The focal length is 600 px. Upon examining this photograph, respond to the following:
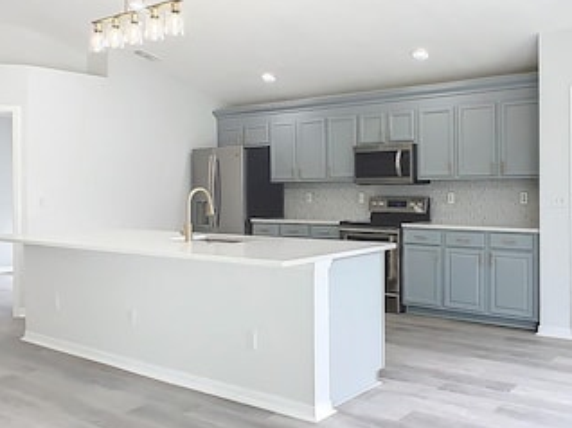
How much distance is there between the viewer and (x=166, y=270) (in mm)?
4263

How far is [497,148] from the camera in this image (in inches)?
216

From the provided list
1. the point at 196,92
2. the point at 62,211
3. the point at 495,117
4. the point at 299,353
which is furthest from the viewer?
the point at 196,92

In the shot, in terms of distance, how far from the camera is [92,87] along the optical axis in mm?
7021

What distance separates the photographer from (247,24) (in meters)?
5.77

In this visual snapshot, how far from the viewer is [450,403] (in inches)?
137

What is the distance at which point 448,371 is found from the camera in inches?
161

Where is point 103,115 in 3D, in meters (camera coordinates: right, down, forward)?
(-1.99, -1.11, 7.12)

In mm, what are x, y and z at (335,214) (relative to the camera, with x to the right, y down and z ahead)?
(625, 5, 7250)

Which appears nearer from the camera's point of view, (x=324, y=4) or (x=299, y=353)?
(x=299, y=353)

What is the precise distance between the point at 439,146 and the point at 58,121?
3.99 metres

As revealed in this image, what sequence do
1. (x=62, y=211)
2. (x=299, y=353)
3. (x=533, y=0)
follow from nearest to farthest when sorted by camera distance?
(x=299, y=353)
(x=533, y=0)
(x=62, y=211)

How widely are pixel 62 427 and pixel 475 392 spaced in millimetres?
2352

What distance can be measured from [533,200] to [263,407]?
3.47 meters

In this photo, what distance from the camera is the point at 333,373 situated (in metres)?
3.54

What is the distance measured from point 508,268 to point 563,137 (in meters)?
1.28

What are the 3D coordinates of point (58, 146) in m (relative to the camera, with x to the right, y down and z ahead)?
(-2.32, -0.72, 6.75)

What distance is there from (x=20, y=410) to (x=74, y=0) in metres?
3.88

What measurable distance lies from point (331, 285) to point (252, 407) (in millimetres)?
855

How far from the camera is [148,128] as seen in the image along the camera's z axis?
752 cm

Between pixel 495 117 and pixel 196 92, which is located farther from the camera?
pixel 196 92

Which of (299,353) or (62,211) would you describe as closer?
(299,353)

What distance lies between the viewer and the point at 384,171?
6.32 metres
